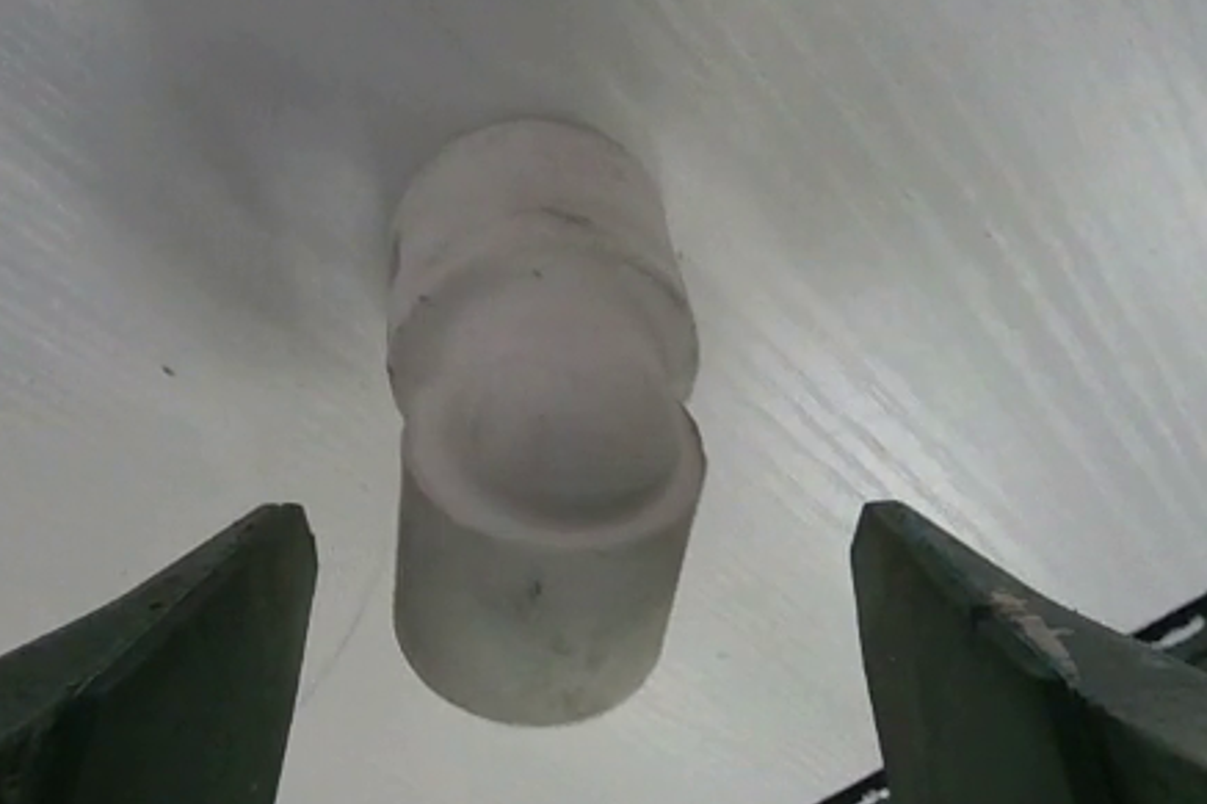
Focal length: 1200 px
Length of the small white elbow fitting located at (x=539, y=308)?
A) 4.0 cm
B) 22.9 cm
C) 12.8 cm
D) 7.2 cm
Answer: D
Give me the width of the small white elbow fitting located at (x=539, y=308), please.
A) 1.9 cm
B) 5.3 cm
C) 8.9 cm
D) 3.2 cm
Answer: D
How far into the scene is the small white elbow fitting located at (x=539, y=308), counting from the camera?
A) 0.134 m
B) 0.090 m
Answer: A
